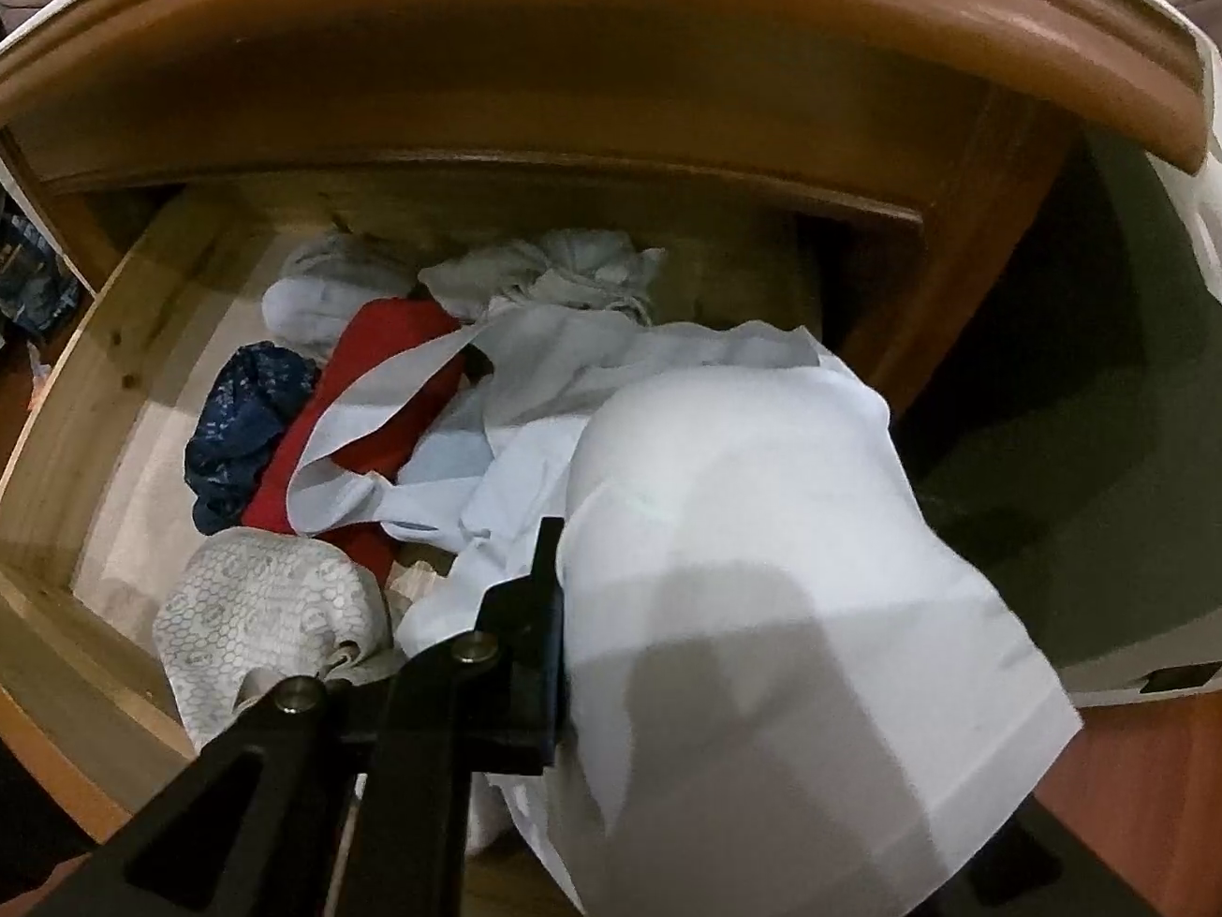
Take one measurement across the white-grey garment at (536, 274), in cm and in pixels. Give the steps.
Real size ≈ 10.7 cm
Edges: (419, 274), (654, 276)
Size in the image = √((654 - 419)² + (276 - 274)²) = 235 px
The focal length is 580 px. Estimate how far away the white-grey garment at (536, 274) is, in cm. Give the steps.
Distance = focal length × real size / size in the image = 580 × 10.7 / 235 = 26.4 cm
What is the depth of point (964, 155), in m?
0.108
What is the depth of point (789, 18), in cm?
7.0
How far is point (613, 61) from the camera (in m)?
0.113
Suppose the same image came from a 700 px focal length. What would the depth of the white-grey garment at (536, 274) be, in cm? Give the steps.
Distance = focal length × real size / size in the image = 700 × 10.7 / 235 = 31.9 cm
